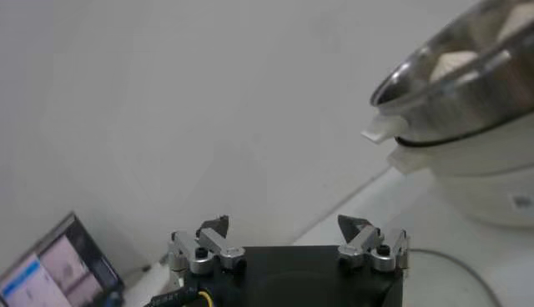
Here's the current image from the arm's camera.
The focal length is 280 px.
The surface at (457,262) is 0.0 cm above the table.
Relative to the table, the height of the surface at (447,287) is 0.0 cm.
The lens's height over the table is 30.2 cm.
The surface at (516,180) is 8.1 cm above the table.
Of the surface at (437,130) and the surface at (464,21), the surface at (437,130) is lower.
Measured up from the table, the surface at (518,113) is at 15.5 cm.
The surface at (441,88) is 21.1 cm above the table.
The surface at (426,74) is 18.1 cm above the table.
